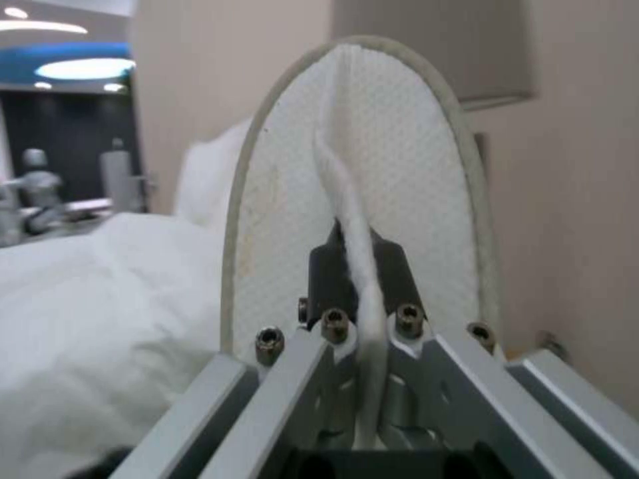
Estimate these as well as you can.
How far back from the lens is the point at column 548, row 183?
610 mm
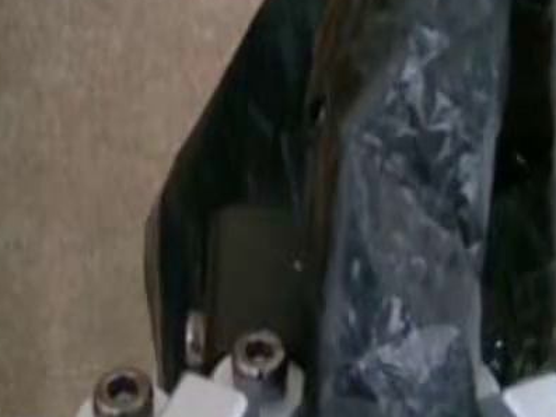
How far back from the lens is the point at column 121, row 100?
594 mm
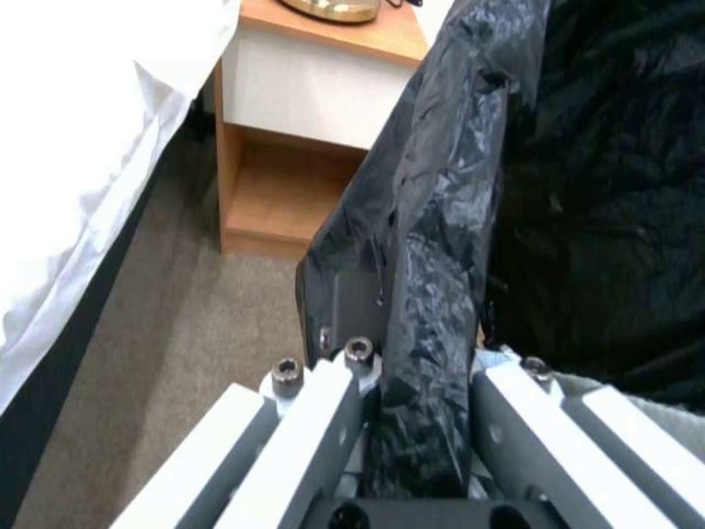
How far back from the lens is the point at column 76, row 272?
311 mm
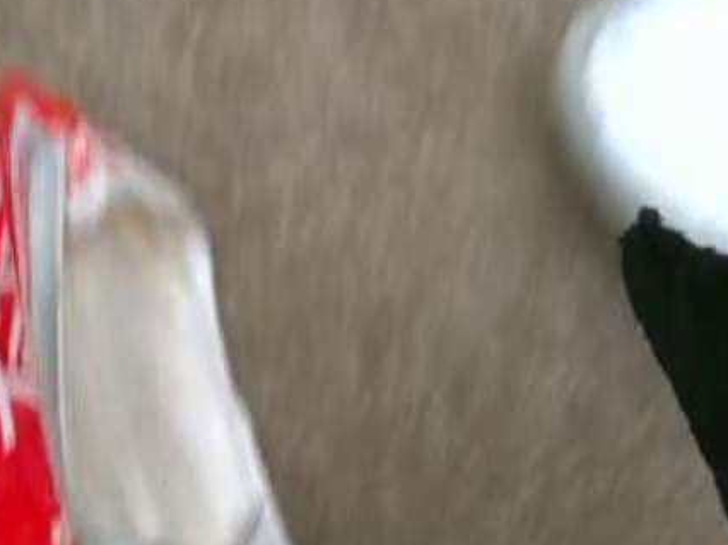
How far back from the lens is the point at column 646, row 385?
258 mm
